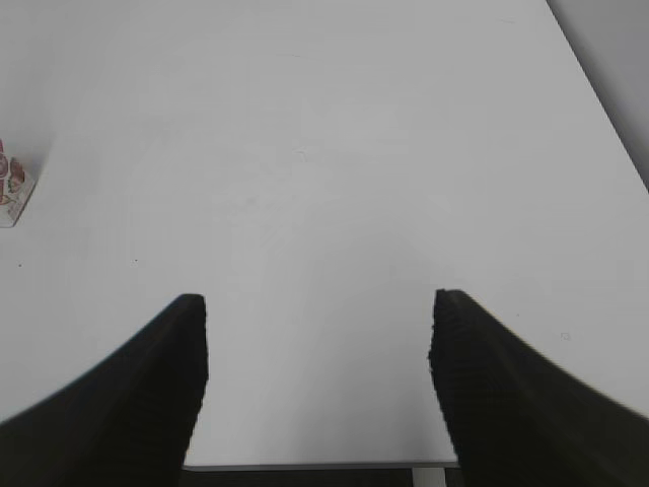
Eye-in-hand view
<question>Please give distance of the bottle near (11,187) from the surface at (4,324). No need to be exact.</question>
<answer>117 mm.</answer>
<question>Depth check: which is nearer the camera, the surface at (147,417) or the surface at (427,308)?</question>
<answer>The surface at (147,417).</answer>
<question>how much farther is the surface at (297,18) compared to the bottle near (11,187)
No need to be exact.</question>
<answer>203 mm.</answer>
